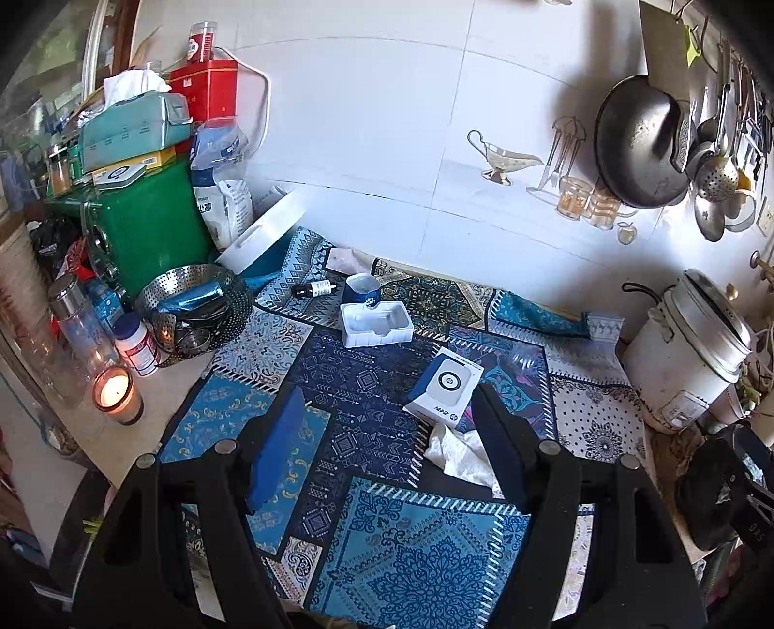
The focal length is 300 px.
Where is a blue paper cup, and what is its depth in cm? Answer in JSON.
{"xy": [361, 289], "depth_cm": 50.8}
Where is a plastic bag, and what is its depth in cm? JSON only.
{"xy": [218, 151], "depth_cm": 36.1}
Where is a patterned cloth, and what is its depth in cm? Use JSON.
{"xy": [415, 560], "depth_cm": 24.0}
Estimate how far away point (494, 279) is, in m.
0.55
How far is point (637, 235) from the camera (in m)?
0.41
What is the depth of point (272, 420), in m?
0.09
